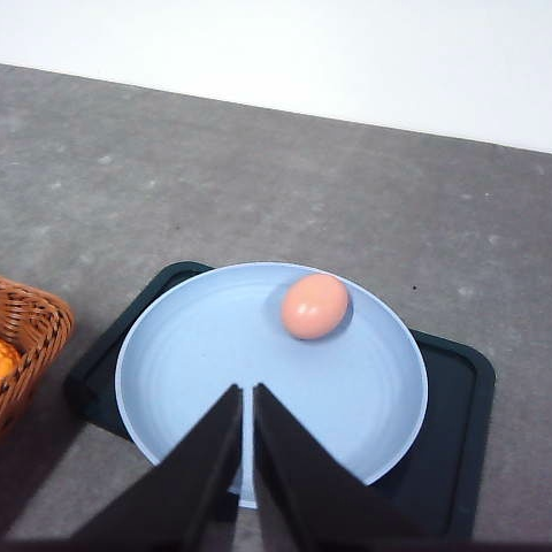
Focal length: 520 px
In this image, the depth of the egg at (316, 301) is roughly 0.364 metres.
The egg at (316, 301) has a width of 0.046 metres.
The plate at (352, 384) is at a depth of 0.354 metres.
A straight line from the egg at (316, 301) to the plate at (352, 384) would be 0.061 metres long.
